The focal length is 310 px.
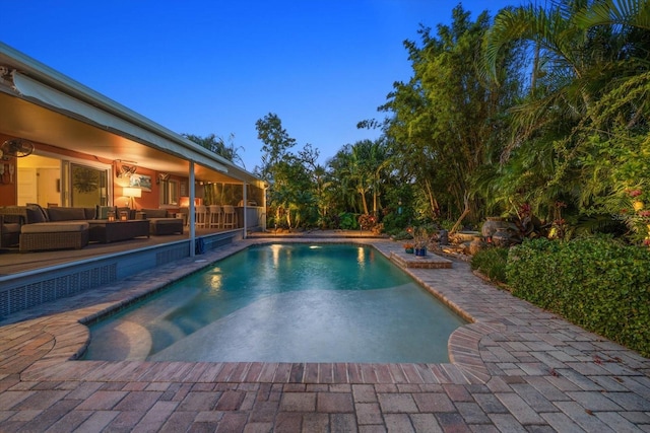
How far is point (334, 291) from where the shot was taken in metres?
5.91

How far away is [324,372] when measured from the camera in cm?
251

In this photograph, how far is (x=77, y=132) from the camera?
6.08 m

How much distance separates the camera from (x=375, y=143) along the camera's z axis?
17859 millimetres

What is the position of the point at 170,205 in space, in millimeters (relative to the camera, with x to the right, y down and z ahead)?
(-6955, -502, 13703)

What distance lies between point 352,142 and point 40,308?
17996 millimetres

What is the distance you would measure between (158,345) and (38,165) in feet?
27.0

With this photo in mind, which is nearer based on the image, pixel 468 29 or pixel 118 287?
pixel 118 287

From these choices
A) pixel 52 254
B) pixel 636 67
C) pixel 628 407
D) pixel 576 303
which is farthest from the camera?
pixel 52 254

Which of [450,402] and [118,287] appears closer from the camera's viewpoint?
[450,402]

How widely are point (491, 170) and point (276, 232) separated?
9.93 m

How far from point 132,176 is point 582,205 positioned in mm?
12292

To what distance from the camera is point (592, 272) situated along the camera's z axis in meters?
3.31

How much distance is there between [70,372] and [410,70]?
1283 cm

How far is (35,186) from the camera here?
8602mm

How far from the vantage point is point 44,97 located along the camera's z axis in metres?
3.31

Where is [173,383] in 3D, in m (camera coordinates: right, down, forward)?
(-1.15, 1.27, 2.32)

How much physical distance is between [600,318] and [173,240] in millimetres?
8330

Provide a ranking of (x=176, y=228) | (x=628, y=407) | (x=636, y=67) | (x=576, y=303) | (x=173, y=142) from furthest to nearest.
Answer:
(x=176, y=228) → (x=173, y=142) → (x=636, y=67) → (x=576, y=303) → (x=628, y=407)

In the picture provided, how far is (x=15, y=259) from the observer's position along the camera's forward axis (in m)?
4.94

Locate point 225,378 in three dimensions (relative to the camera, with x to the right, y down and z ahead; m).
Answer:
(-0.78, 1.27, 2.39)

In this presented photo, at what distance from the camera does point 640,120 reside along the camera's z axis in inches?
172
